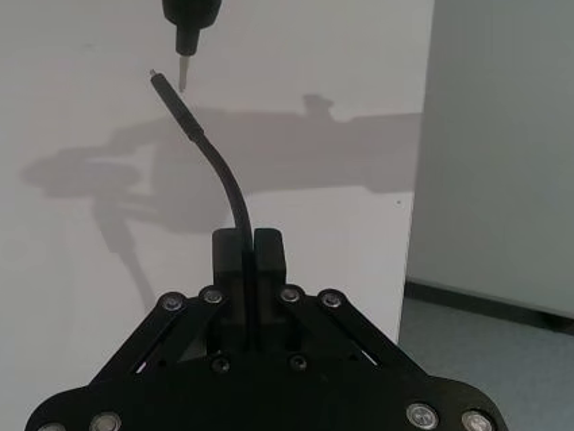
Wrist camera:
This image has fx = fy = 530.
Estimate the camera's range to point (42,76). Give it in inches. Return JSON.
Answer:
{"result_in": 13.6}
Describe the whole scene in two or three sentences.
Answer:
A black two-fingered gripper reaches in from the bottom of the view, over a pale, flat surface with a large shadow cast across it. Near the top, a dark tool with a thin metal tip points downward. On the right there is a plain grey-white area with a dark strip and a bluish-grey floor below it.
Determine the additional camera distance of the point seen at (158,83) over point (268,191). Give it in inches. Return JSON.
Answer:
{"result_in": 2.2}
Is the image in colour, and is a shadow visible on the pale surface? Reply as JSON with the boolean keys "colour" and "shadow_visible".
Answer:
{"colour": true, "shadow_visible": true}
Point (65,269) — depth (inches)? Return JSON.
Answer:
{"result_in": 9.7}
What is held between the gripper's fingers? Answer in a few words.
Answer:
A black cable with a thicker end
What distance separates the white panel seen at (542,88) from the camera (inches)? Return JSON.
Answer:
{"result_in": 33.8}
